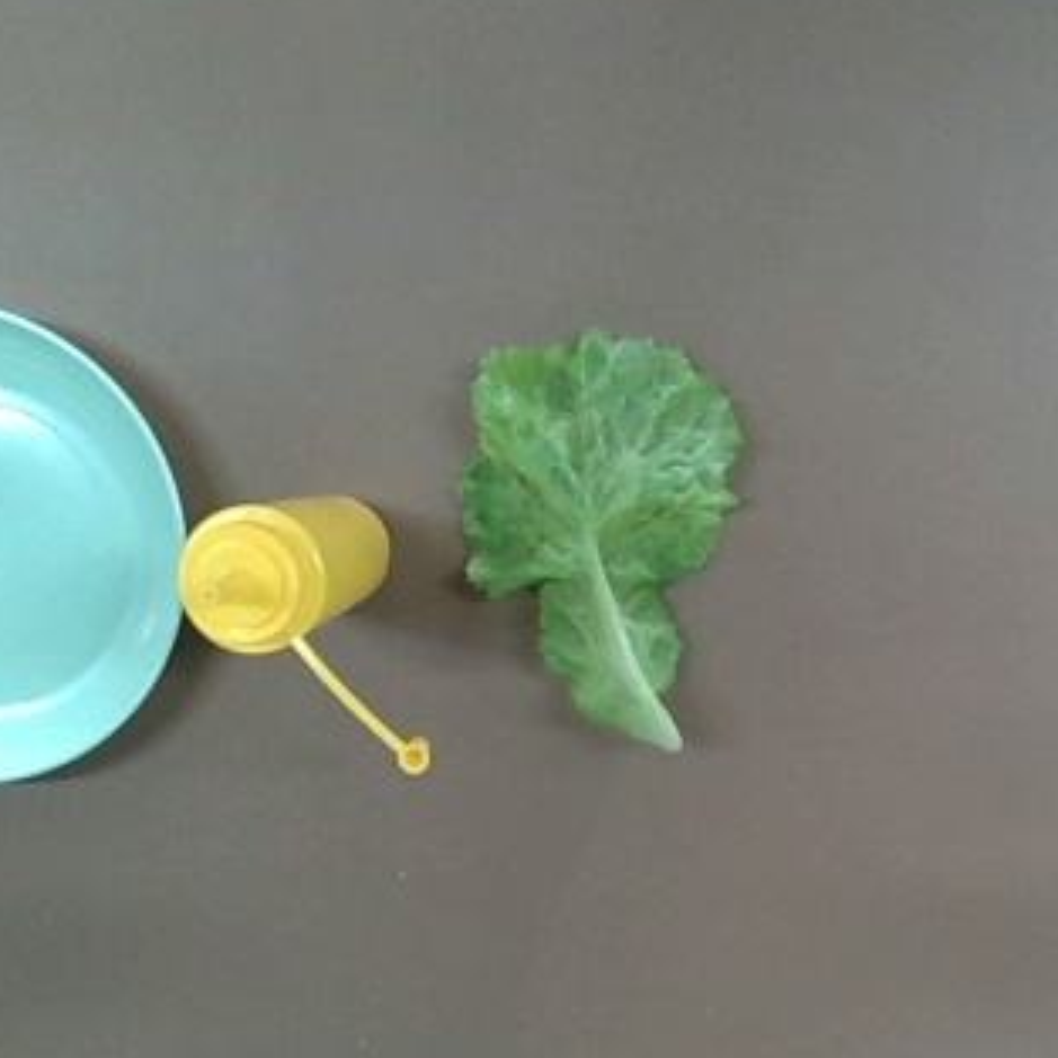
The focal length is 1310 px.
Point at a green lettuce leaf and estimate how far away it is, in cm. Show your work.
Position in the image: (599, 495)
Edges: (568, 682), (621, 338)
Size in pixels = √((621 - 568)² + (682 - 338)²) = 348 px
Actual size ≈ 14.2 cm
Depth = focal length · actual size / size in pixels = 1310 · 14.2 / 348 = 53.5 cm
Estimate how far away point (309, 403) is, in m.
0.546
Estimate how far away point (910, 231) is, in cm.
53.0
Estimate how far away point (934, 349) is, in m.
0.538
